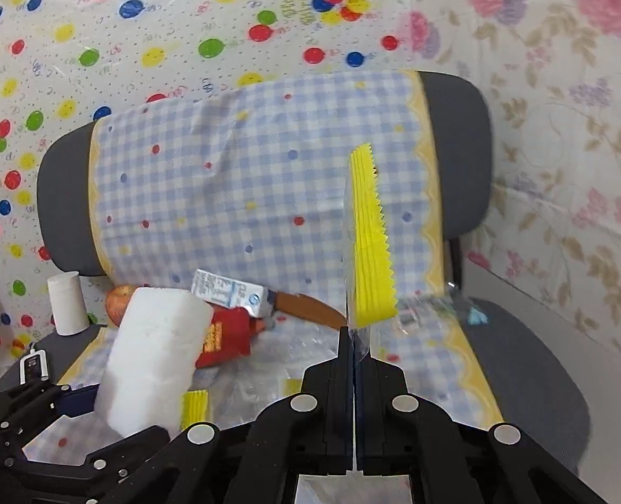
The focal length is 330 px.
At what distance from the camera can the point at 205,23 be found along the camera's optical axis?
1.748 feet

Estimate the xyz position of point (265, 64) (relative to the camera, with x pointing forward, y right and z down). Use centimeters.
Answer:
(60.6, -10.5, -39.1)

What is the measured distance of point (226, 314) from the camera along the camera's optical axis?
16.34 inches

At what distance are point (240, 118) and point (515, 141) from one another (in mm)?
463

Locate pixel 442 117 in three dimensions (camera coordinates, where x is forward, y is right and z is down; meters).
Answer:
(0.437, 0.194, -0.205)

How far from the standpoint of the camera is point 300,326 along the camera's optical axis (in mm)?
454

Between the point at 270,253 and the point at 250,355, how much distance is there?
6.64 inches

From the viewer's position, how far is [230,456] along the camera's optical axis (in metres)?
0.060

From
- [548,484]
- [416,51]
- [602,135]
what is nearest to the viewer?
[548,484]

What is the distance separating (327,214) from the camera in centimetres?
47.9

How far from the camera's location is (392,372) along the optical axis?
0.292 ft

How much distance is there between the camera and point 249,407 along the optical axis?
314mm

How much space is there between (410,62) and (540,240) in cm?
52.0

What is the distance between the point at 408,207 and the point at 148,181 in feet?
1.313

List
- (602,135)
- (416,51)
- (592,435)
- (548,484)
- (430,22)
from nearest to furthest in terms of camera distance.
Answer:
(548,484) → (602,135) → (592,435) → (430,22) → (416,51)

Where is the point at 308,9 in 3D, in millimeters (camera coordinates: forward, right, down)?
(576, -23, -528)

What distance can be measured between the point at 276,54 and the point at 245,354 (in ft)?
1.917

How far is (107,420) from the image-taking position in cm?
16.2

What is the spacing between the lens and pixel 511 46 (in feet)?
1.339

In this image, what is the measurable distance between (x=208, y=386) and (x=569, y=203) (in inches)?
22.56

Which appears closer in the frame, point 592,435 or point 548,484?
point 548,484

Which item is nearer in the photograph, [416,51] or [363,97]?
[363,97]

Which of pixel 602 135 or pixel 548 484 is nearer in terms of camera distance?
pixel 548 484
